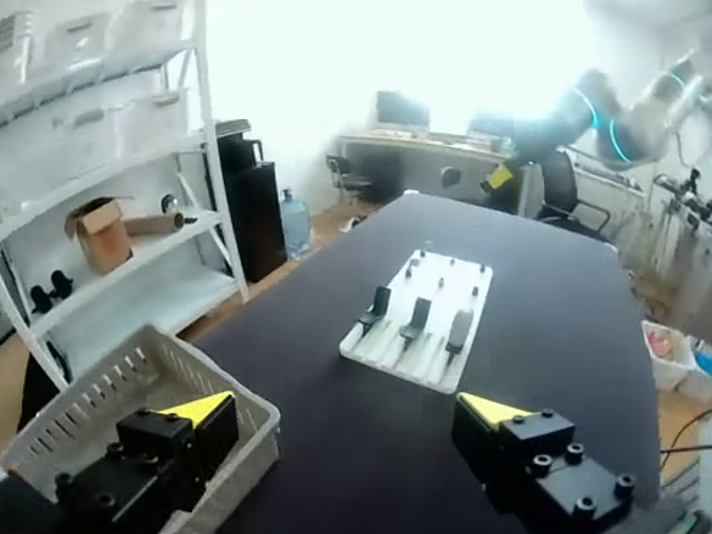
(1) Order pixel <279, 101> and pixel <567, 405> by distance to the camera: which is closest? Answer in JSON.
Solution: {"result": "pixel <567, 405>"}
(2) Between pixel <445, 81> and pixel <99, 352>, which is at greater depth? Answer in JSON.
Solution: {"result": "pixel <445, 81>"}
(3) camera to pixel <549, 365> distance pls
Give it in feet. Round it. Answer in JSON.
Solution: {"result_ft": 1}
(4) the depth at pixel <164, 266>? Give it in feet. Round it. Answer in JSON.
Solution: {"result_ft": 6}
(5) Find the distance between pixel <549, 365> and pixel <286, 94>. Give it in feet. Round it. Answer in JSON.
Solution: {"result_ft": 8}
